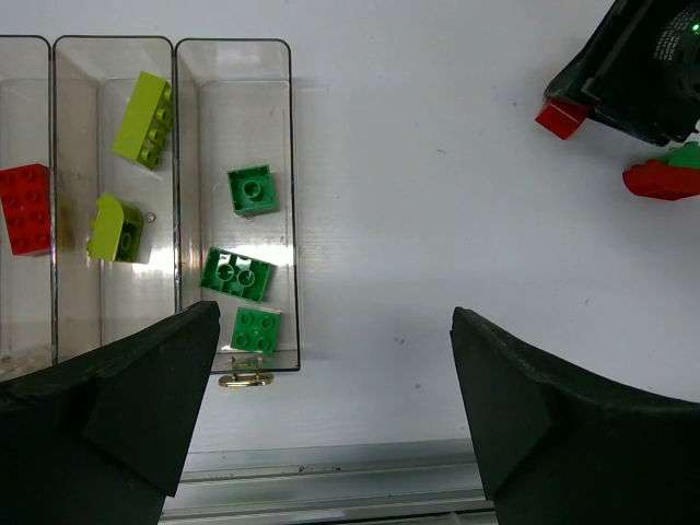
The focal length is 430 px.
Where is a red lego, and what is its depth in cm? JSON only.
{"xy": [25, 183], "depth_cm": 31.2}
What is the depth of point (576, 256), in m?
0.36
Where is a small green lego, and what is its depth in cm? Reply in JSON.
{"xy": [142, 137], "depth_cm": 30.7}
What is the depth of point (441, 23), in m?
0.36
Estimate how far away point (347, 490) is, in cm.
34.9
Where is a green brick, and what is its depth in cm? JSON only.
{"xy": [232, 273], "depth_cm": 32.3}
